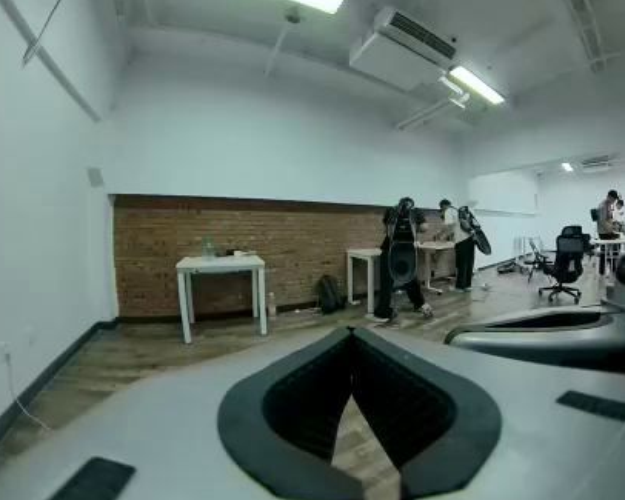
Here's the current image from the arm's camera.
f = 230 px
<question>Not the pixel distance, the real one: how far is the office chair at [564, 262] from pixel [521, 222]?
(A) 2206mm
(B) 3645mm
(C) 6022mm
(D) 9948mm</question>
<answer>(B)</answer>
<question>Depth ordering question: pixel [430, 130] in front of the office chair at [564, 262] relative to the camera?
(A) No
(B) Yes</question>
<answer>(A)</answer>
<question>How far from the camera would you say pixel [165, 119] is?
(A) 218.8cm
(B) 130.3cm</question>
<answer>(A)</answer>
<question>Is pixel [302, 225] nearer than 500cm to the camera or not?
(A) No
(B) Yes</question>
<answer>(B)</answer>
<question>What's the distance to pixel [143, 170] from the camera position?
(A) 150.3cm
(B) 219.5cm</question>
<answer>(B)</answer>
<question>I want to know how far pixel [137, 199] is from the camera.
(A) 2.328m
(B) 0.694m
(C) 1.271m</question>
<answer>(A)</answer>
